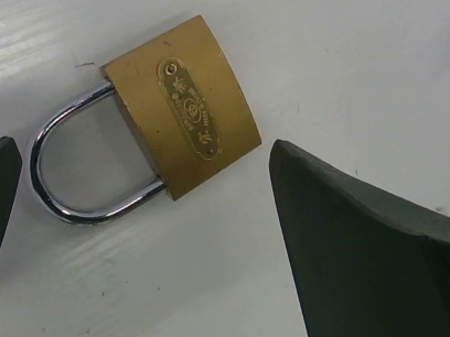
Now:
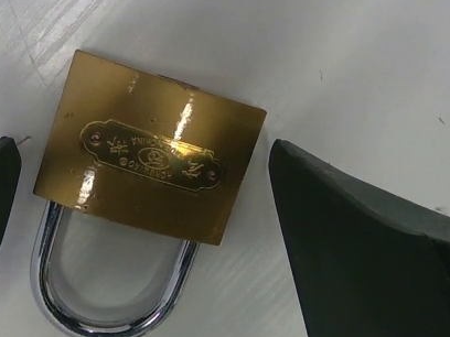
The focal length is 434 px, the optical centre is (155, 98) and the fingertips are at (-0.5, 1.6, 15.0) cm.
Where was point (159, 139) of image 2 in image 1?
[203, 102]
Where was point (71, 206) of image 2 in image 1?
[120, 95]
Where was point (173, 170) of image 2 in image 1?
[195, 127]
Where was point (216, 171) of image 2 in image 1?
[214, 150]
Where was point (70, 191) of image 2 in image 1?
[128, 84]
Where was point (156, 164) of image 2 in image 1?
[190, 114]
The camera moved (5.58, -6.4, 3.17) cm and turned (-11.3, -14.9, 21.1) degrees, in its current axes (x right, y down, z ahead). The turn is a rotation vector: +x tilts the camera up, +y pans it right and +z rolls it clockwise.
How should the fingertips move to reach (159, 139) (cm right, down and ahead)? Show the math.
Same point in image 1: (203, 102)
Lens distortion: small
With the camera's turn undone = (203, 102) rotated by (11.3, 14.9, -21.1) degrees = (305, -27)
Parallax in y = -27 - 139 = -166 px
Pixels from centre = -27 - 98 = -125 px
Depth = (focal length * move down - pixels from centre * move ahead) / parallax = (434 * (-6.4) - (-125) * 3.17) / (-166) = (-2777.6 - (-396.25)) / (-166) = -2381.35 / (-166) = 14.3 cm
Right of the camera = (x - centre x) * depth / focal length = (159 - 155) * 14.3 / 434 = 0.1 cm
Down from the camera = (y - centre y) * depth / focal length = (139 - 98) * 14.3 / 434 = 1.4 cm
Offset = (right, down, depth) - fingertips = (0.1, 1.4, 14.3) - (-0.5, 1.6, 15.0) = (0.6, -0.2, -0.7) cm
Between the fingers? yes
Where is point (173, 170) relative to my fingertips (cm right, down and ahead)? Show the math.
Same point in image 1: (195, 127)
Lens distortion: small
With the camera's turn undone = (195, 127) rotated by (11.3, 14.9, -21.1) degrees = (305, 2)
Parallax in y = 2 - 170 = -168 px
Pixels from centre = 2 - 98 = -96 px
Depth = (focal length * move down - pixels from centre * move ahead) / parallax = (434 * (-6.4) - (-96) * 3.17) / (-168) = (-2777.6 - (-304.32)) / (-168) = -2473.28 / (-168) = 14.7 cm
Right of the camera = (x - centre x) * depth / focal length = (173 - 155) * 14.7 / 434 = 0.6 cm
Down from the camera = (y - centre y) * depth / focal length = (170 - 98) * 14.7 / 434 = 2.4 cm
Offset = (right, down, depth) - fingertips = (0.6, 2.4, 14.7) - (-0.5, 1.6, 15.0) = (1.1, 0.8, -0.3) cm
Between the fingers? yes
